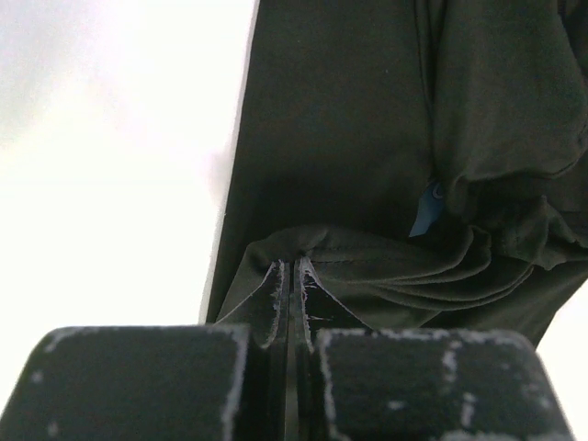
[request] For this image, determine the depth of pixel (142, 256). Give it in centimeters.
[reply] I'd estimate 17 centimeters.
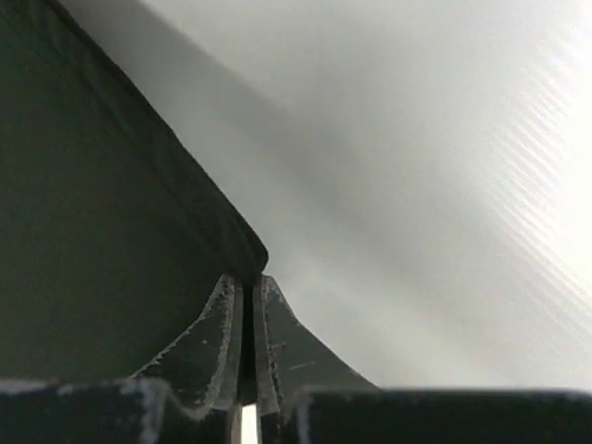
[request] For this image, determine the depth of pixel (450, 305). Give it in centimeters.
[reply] I'd estimate 25 centimeters.
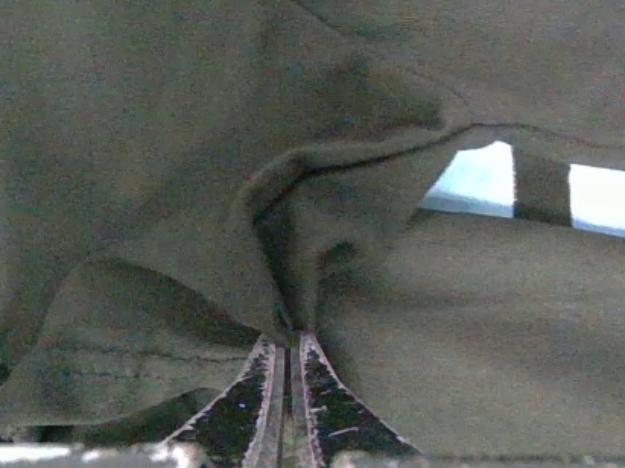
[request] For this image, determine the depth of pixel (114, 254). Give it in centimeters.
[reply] I'd estimate 16 centimeters.
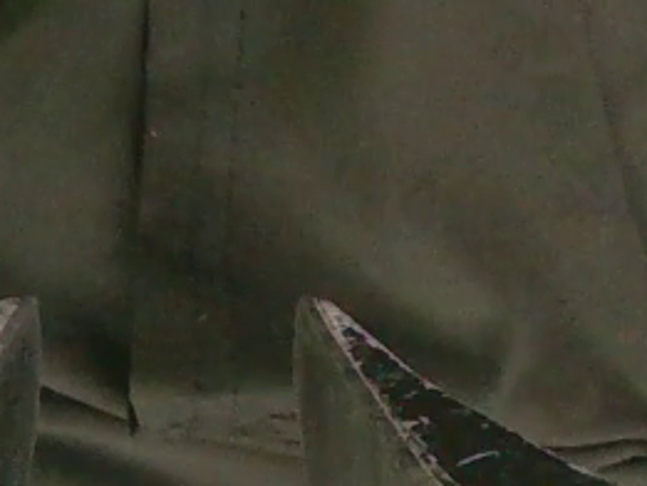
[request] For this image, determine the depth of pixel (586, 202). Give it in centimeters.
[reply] I'd estimate 19 centimeters.
